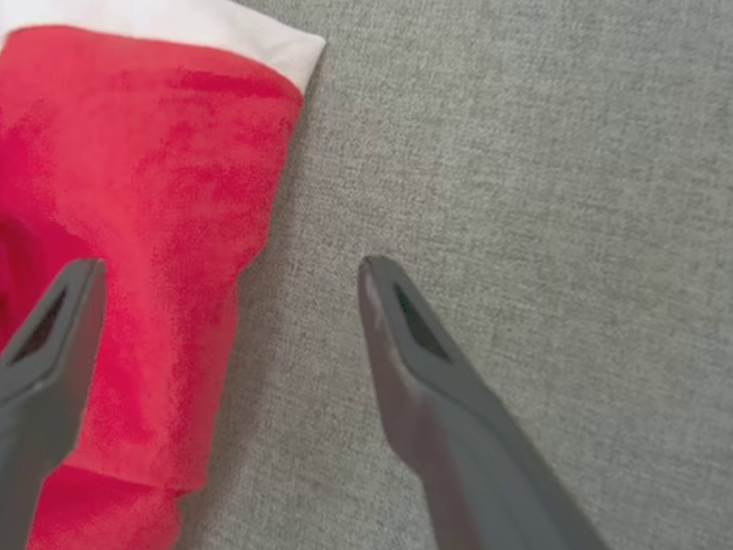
**Question:** Find the depth of the garment at (x=31, y=199).
[A] 358mm
[B] 79mm
[C] 131mm
[D] 217mm
**Answer:** C

**Question:** From where this photo was taken, how far away is the point at (x=50, y=324)?
[A] 85mm
[B] 37mm
[C] 56mm
[D] 129mm
**Answer:** A

**Question:** How far does the camera sit from the point at (x=549, y=139)?
[A] 32mm
[B] 141mm
[C] 67mm
**Answer:** B

**Question:** I want to know how far the garment at (x=31, y=199) is from the point at (x=549, y=139).
[A] 29mm
[B] 57mm
[C] 114mm
[D] 15mm
**Answer:** C

**Question:** What's the distance from my viewpoint to the point at (x=529, y=43)?
[A] 23mm
[B] 144mm
[C] 79mm
[D] 43mm
**Answer:** B

**Question:** Range to the point at (x=402, y=66)?
[A] 212mm
[B] 299mm
[C] 150mm
**Answer:** C

**Question:** Can you tell how far the point at (x=628, y=102) is from the camera?
[A] 21mm
[B] 138mm
[C] 74mm
[D] 40mm
**Answer:** B

**Question:** Any idea how far the point at (x=50, y=324) is from the point at (x=529, y=43)?
[A] 73mm
[B] 116mm
**Answer:** B

